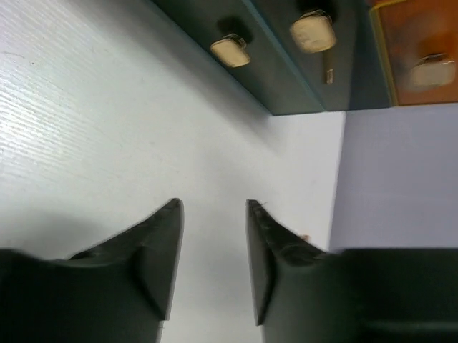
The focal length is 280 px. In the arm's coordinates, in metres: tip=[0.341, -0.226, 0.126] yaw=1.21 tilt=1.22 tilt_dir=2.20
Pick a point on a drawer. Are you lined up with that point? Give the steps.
Drawer: at (417, 28)
Going straight down, the gripper lands at: (97, 197)
Error right in the picture ≈ 0.133 m
Error up in the picture ≈ 0.127 m
Picture right, in the arm's axes = (cos(yaw), sin(yaw)) = (cos(1.21), sin(1.21)) = (0.353, 0.936)
Picture up, in the arm's axes = (-sin(yaw), cos(yaw)) = (-0.936, 0.353)
Move = error right · picture right + error up · picture up = 0.133 · (0.353, 0.936) + 0.127 · (-0.936, 0.353) = (-0.072, 0.169) m
New position = tip + move = (0.341, -0.226) + (-0.072, 0.169) = (0.269, -0.057) m
Length of the move = √((-0.072)² + 0.169²) = 0.184 m
Lined up (within 0.02 m)? 0.184 ≥ 0.02, so no
